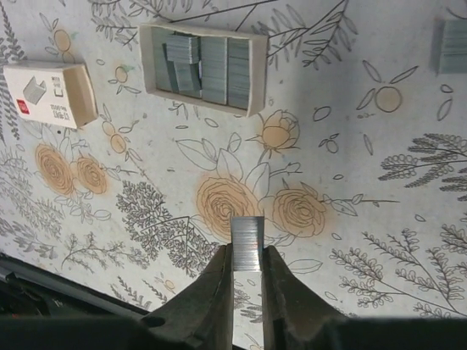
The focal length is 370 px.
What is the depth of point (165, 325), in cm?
7.0
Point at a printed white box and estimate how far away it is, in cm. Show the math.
Pixel: (48, 85)
Endpoints: (48, 123), (52, 62)
Size in pixels = √((52 − 48)² + (123 − 62)²) = 61 px
True size ≈ 3.4 cm
Distance from the camera = focal length × true size / size in pixels = 370 × 3.4 / 61 = 20.6 cm
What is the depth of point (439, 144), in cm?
12.9
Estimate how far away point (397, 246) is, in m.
0.16
